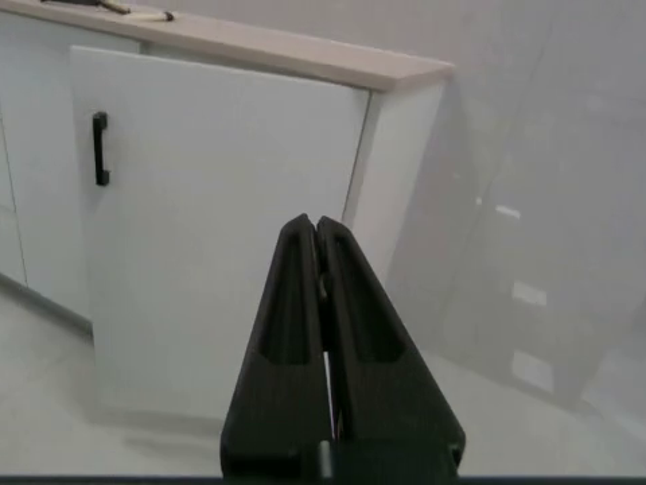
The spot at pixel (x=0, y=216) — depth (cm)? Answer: ~114 cm
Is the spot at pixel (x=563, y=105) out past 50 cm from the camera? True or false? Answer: true
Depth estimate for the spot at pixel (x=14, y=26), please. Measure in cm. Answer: ~81 cm
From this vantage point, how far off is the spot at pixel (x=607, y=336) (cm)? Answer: ~115 cm
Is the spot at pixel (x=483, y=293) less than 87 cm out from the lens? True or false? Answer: false
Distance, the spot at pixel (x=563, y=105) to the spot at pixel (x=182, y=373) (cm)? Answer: ~99 cm
